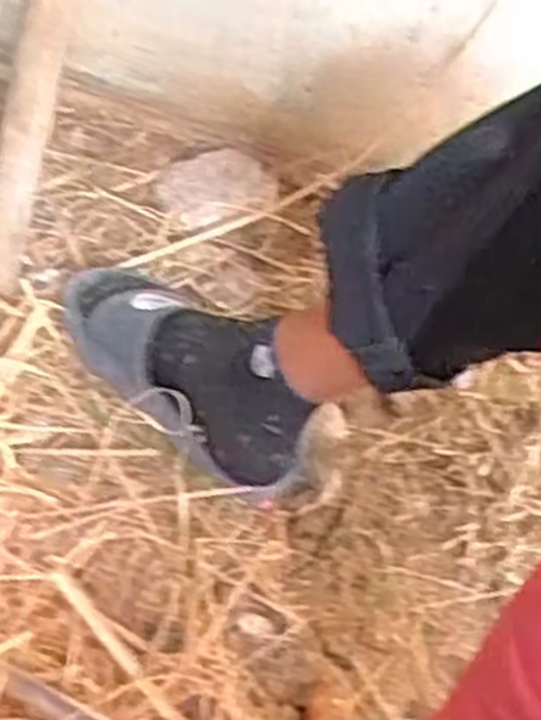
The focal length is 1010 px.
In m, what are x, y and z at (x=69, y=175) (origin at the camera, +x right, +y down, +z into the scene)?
(-0.197, -0.181, 0.975)

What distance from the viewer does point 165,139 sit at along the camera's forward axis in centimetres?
103.6

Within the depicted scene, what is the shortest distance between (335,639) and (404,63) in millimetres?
477

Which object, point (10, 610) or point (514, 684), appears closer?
point (514, 684)

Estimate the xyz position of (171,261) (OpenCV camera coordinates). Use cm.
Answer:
(-9.2, -9.1, 92.4)

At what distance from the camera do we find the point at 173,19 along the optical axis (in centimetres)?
93.6

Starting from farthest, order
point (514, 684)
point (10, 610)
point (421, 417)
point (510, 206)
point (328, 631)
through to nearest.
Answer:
point (421, 417) > point (328, 631) > point (10, 610) > point (510, 206) > point (514, 684)

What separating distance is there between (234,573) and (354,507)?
10.8 centimetres

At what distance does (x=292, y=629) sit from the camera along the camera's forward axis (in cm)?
71.9

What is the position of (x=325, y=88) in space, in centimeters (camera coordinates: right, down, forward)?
(5.1, -25.1, 92.2)

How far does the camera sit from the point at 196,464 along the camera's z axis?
773mm

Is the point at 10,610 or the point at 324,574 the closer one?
the point at 10,610

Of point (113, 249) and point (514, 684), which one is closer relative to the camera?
point (514, 684)

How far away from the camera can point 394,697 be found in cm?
70.5

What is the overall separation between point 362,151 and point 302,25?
0.133 metres

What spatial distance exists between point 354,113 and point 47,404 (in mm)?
390

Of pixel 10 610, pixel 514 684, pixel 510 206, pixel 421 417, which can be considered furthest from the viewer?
pixel 421 417

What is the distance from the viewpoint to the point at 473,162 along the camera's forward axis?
567 mm

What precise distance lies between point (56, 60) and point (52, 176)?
24.2 centimetres

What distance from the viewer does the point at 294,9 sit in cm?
87.0

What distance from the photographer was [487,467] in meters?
0.792

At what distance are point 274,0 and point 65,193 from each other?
0.272 m

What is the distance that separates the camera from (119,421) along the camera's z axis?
77.9cm
